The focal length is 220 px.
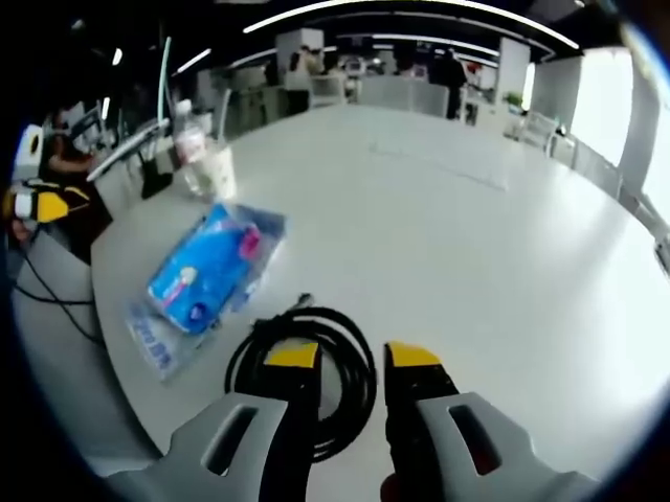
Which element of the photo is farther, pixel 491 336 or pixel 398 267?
pixel 398 267

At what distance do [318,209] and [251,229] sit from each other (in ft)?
0.318

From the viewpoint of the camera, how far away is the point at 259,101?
3273mm

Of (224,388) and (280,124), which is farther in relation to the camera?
(280,124)

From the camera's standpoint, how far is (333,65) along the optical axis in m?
2.269

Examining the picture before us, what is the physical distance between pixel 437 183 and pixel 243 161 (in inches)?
15.62

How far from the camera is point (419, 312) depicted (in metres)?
0.178

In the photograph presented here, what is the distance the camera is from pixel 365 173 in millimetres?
361

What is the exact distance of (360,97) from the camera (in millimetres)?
957

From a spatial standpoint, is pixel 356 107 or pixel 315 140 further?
pixel 356 107

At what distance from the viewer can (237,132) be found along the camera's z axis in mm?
3276

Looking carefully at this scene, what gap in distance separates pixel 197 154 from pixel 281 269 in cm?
25.8

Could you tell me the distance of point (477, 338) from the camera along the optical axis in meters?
0.154

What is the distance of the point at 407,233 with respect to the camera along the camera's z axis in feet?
0.821

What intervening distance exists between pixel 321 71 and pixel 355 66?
744 millimetres

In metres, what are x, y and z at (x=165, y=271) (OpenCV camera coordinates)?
(-0.168, 0.025, 0.156)

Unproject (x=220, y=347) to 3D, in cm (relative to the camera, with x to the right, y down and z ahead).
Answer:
(-10.6, 8.7, 15.2)

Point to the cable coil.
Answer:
[362,385]
